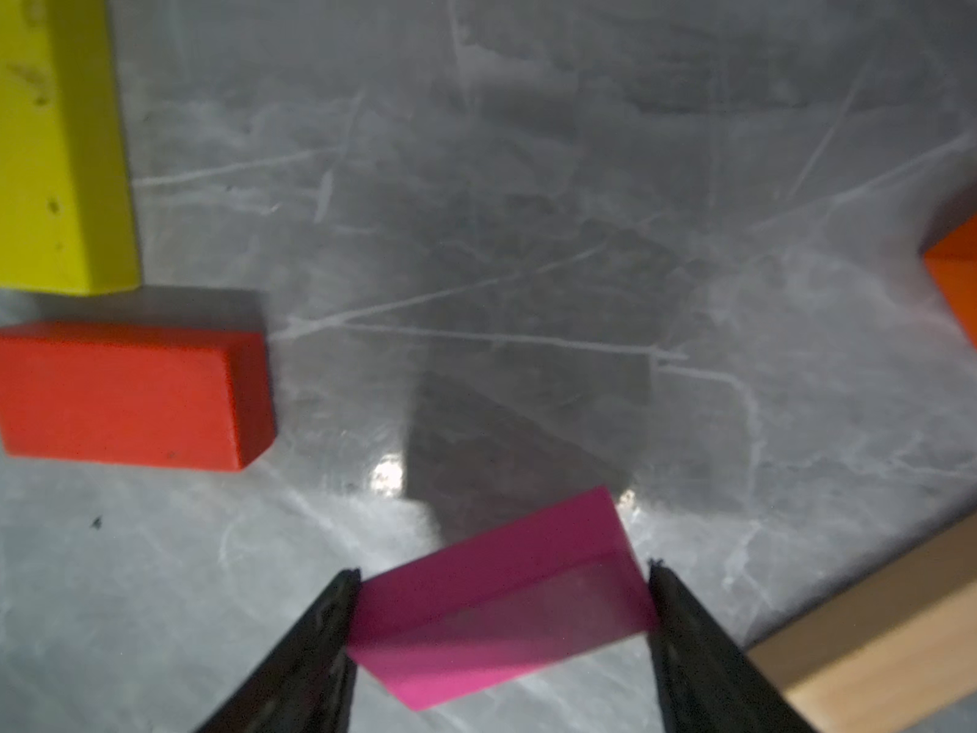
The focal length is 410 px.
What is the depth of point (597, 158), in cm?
9.3
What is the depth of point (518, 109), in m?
0.09
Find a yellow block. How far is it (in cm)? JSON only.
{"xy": [13, 67], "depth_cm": 7.9}
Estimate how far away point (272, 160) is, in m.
0.10
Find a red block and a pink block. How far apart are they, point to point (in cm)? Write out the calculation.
Red block: at (106, 393), depth ≈ 9.5 cm
Pink block: at (530, 594), depth ≈ 7.9 cm
Offset across the image ≈ 10.2 cm
Depth offset = 9.5 − 7.9 = 1.6 cm
Total distance = √(offset across the image² + depth offset²) = √(10.2² + 1.6²) = 10.3 cm
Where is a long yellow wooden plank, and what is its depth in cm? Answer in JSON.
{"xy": [953, 617], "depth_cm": 10.3}
